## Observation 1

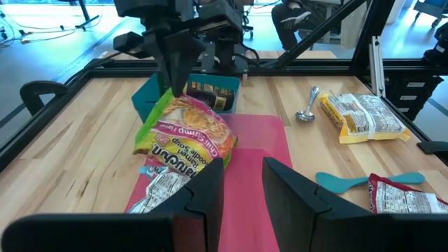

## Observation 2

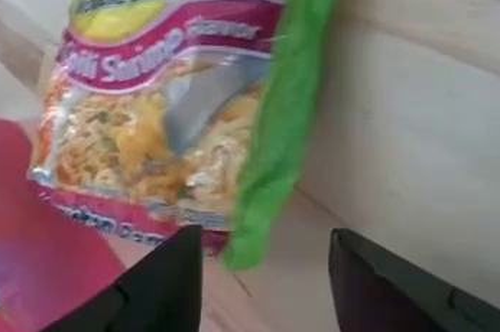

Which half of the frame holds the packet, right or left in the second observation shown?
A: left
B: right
A
